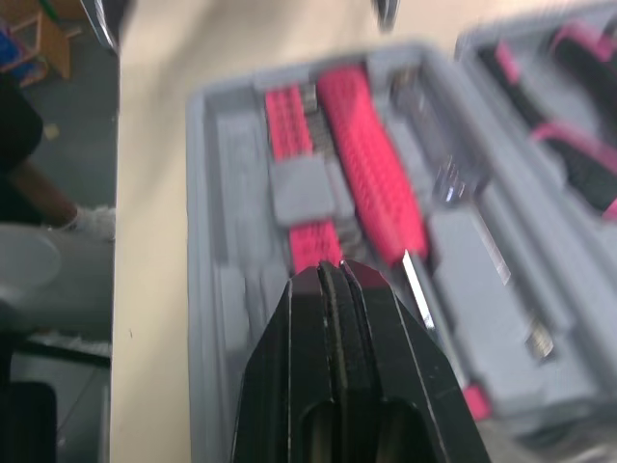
The z-distance from the camera to pixel <503, 283> is 11.5 cm.
The z-distance from the camera to pixel <582, 140> is 13.9 cm.
The distance from the camera to pixel <537, 209> is 12.4 cm.
In this image, the depth of pixel <152, 39> is roughly 22.3 cm.
The z-distance from the camera to pixel <367, 219> is 13.4 cm.
The estimated depth of pixel <183, 380> from the camera is 12.5 cm.
